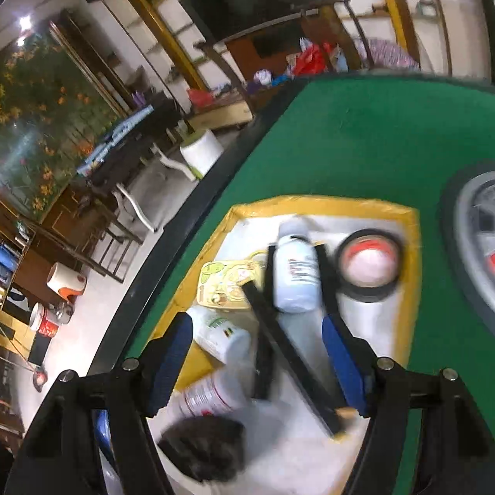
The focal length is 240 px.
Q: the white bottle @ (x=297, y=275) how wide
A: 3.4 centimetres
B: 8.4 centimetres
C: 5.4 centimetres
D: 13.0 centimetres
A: A
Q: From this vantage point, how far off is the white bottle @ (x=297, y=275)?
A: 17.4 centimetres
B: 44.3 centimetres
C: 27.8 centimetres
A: A
